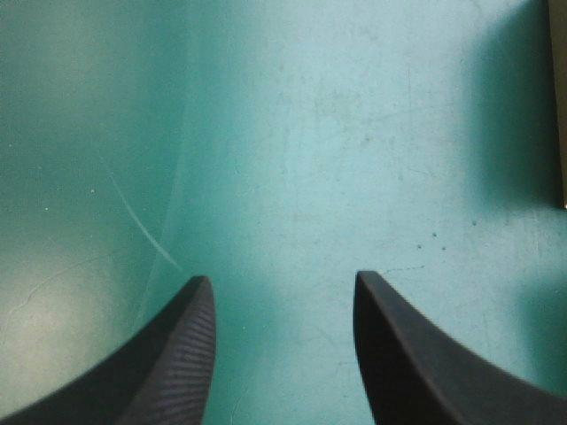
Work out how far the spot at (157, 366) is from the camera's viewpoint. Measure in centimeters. 7.6 centimeters
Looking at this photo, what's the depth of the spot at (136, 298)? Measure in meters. 0.266 meters
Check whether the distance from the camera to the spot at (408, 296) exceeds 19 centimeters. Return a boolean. true
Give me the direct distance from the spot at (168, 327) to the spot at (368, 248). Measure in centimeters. 21.5 centimeters
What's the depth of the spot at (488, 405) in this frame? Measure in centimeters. 6.1 centimeters
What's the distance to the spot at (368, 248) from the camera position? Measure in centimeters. 28.8 centimeters
